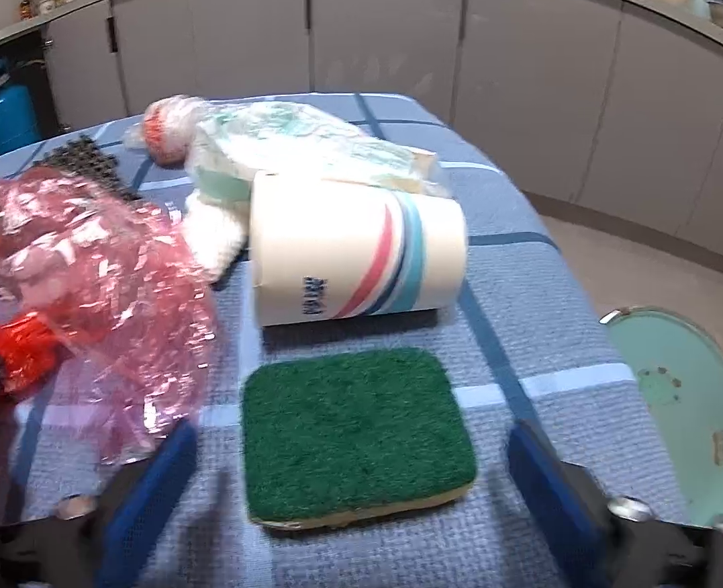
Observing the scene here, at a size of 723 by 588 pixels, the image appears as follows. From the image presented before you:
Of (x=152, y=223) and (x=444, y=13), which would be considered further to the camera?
(x=444, y=13)

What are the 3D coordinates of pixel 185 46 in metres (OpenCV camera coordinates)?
(-0.578, -0.838, 1.118)

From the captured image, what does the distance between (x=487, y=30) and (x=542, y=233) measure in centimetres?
93.9

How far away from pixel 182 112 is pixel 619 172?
1.176 m

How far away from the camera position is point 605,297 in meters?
0.944

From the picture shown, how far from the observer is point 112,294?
132 mm

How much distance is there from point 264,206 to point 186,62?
4.531ft

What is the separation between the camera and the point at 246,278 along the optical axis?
21.0 centimetres

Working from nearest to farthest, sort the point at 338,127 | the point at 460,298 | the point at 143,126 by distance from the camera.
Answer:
1. the point at 460,298
2. the point at 338,127
3. the point at 143,126

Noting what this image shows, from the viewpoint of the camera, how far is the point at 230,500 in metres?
0.123

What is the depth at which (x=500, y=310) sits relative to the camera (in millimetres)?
194

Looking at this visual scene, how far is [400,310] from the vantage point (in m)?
0.176

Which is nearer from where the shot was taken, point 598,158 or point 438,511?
point 438,511

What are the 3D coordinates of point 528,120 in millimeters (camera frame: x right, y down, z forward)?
(467, -486, 1021)

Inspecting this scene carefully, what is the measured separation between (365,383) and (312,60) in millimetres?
1201

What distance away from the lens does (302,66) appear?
1.100m

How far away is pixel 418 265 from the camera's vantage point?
0.533ft

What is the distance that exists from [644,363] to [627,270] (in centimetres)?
83.2

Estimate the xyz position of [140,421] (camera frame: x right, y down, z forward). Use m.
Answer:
(-0.081, 0.046, 0.132)

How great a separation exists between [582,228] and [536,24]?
63.6 cm

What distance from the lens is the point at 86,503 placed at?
6.4 centimetres

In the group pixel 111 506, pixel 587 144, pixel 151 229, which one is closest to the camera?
pixel 111 506

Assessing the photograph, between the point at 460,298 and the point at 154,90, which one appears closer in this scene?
the point at 460,298
